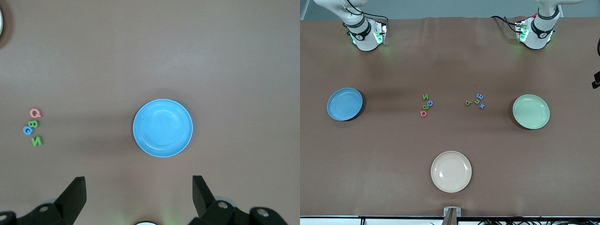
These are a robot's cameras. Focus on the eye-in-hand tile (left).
<question>For this image, determine the depth of the blue plate at pixel (162, 128). In meters, please.</question>
<answer>Close to 0.614m.</answer>
<question>At what distance from the camera does the surface at (258, 160) appear in meters?</question>
<answer>0.625m.</answer>
<question>How far into the scene is the surface at (204, 80), counting from the camera in meters?</question>
<answer>Maybe 0.591m.</answer>
<question>Checking: how far is the blue plate at pixel (162, 128) from the surface at (141, 49) in meters?</question>
<answer>Looks like 0.266m.</answer>
